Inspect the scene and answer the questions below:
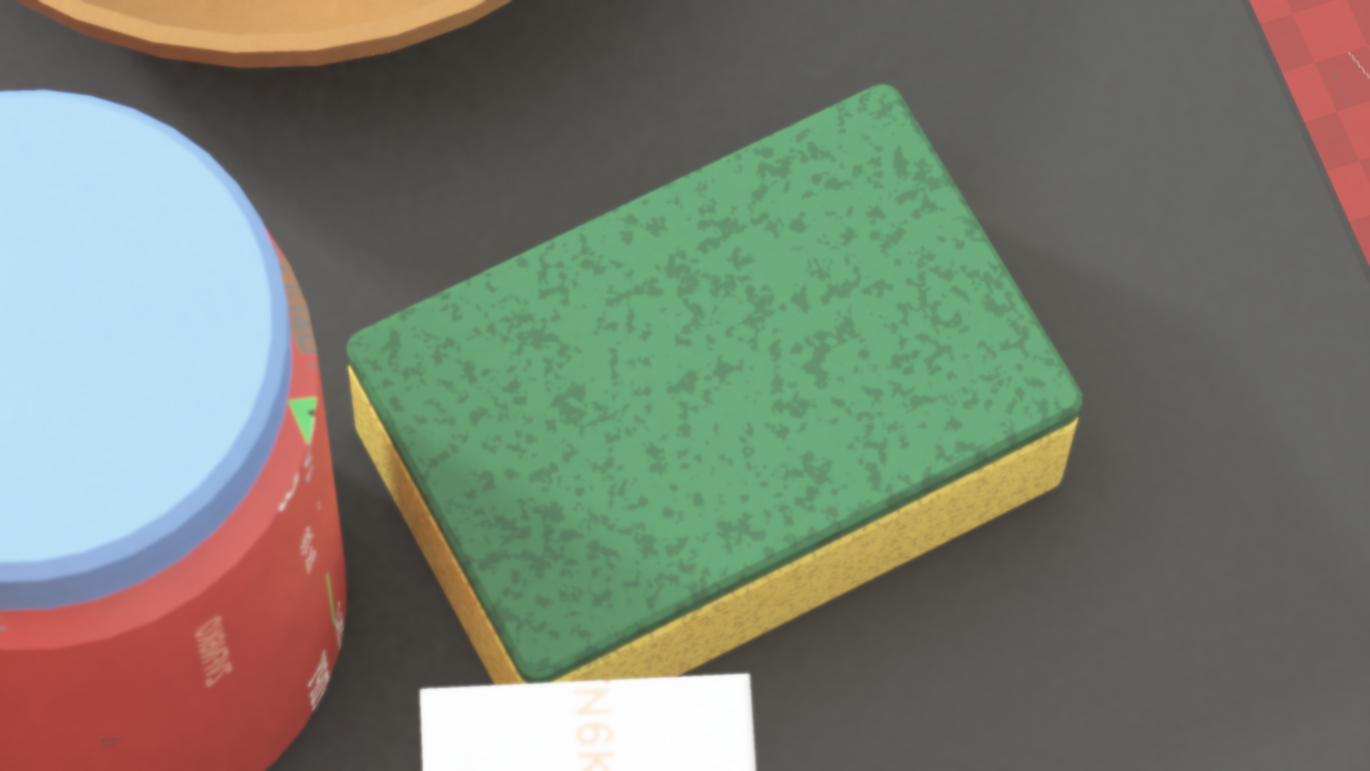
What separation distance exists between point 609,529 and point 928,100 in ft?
0.352

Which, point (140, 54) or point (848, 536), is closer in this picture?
point (848, 536)

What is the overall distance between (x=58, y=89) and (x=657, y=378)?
121 millimetres

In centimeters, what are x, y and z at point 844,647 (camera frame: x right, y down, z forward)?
(2.5, 4.1, 72.1)

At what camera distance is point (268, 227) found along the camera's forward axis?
2.449ft

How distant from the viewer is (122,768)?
0.672m

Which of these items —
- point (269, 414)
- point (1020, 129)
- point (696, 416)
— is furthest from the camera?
point (1020, 129)

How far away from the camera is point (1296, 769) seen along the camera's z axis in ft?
2.347

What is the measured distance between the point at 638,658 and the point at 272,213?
0.337 ft

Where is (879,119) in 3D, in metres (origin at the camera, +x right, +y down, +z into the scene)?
(0.030, -0.041, 0.719)

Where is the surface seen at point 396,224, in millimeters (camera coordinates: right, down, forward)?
(-46, -26, 747)

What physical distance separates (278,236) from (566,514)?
8.3 cm

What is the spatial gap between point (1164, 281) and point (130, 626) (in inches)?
7.94

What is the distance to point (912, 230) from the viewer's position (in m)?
0.712

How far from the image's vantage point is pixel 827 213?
71.2 centimetres

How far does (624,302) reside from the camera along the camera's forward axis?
2.317ft

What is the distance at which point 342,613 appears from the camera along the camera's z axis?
2.329ft

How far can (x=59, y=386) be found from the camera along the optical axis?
0.614 metres

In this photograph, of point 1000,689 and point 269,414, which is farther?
point 1000,689

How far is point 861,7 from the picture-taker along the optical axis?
764 millimetres

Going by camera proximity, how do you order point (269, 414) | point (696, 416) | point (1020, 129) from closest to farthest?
point (269, 414), point (696, 416), point (1020, 129)

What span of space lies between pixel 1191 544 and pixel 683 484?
8.7 cm
